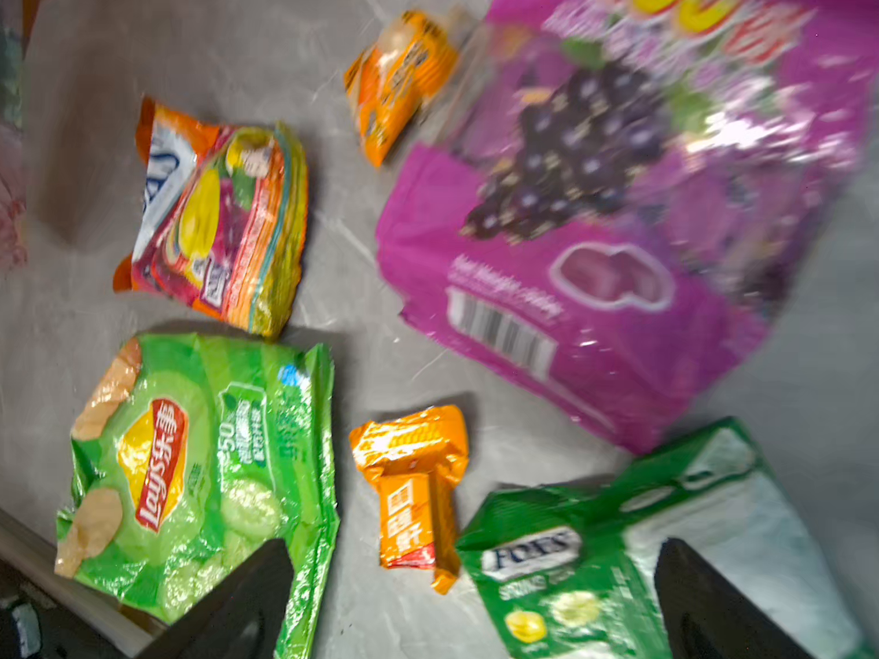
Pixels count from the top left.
the green packet at (556,548) camera distance:
6.5 inches.
sideways move to the green packet at (556,548):
Right 1.3 inches.
gripper approach distance the magenta grape pouch at (598,227):
3.1 inches.
end effector tip to the small orange packet at (413,452) distance:
4.5 inches.
end effector lateral offset to the magenta grape pouch at (598,227):
Right 1.7 inches.
Own-frame vertical TCP shift toward the magenta grape pouch at (598,227):
Up.
